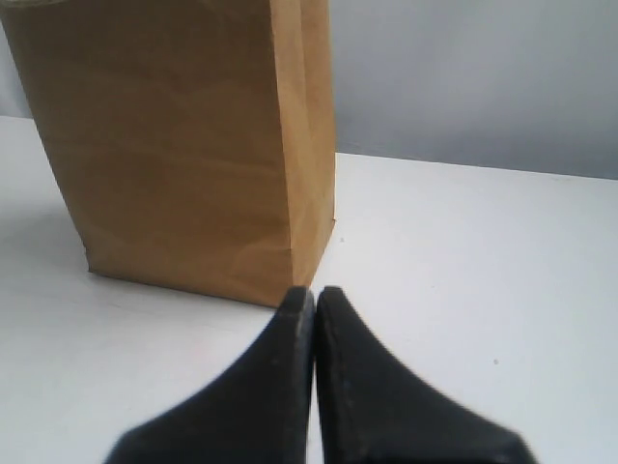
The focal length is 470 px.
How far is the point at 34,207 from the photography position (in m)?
0.58

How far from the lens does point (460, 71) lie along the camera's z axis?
70.0 cm

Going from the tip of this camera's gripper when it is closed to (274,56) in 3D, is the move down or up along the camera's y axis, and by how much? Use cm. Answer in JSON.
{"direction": "up", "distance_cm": 12.9}

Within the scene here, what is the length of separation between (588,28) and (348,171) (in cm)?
36.0

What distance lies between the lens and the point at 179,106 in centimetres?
32.9

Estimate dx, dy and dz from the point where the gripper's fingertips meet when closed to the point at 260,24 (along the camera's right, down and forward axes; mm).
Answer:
(-30, -144, 161)

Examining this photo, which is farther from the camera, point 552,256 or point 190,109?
point 552,256

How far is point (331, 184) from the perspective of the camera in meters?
0.48

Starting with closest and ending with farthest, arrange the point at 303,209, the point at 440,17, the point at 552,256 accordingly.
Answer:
the point at 303,209 → the point at 552,256 → the point at 440,17

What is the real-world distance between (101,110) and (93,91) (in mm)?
14

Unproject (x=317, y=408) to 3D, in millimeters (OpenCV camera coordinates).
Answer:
(2, 44, 108)

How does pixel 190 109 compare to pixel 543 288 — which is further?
pixel 543 288

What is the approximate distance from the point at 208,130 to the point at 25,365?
0.23m

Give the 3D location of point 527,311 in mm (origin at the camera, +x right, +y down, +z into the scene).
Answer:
(189, 85, 412)

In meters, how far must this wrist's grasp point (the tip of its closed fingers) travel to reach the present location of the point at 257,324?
0.29

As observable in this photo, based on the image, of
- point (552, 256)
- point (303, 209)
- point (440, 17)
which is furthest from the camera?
point (440, 17)

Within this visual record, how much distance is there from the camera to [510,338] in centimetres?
38.4

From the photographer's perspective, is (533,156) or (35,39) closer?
(35,39)

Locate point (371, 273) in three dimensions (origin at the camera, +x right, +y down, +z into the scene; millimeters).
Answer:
(61, 59, 461)

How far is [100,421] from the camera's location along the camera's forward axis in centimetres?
32.0

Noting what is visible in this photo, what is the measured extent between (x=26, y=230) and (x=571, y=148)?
72.4 centimetres

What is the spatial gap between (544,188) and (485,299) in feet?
0.87

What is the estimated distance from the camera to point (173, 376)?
353 millimetres

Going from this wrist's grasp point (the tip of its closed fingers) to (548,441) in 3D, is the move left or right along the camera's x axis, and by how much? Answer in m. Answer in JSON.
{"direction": "right", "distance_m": 0.152}

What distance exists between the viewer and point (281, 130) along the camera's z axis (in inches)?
12.48

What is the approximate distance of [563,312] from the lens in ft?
1.35

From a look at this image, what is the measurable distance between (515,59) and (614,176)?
8.89 inches
